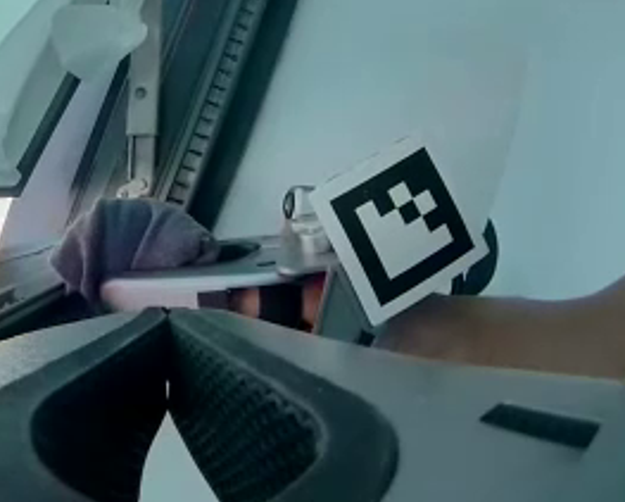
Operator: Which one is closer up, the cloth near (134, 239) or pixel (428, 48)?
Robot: The cloth near (134, 239), by the look of it.
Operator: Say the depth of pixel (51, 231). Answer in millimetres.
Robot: Estimated at 322 mm.
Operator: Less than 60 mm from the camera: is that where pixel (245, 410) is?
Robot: Nope
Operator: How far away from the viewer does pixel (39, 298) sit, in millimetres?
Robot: That's 162 mm.
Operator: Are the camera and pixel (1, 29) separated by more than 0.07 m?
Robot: Yep
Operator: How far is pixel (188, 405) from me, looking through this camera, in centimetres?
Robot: Close to 10.5 cm.
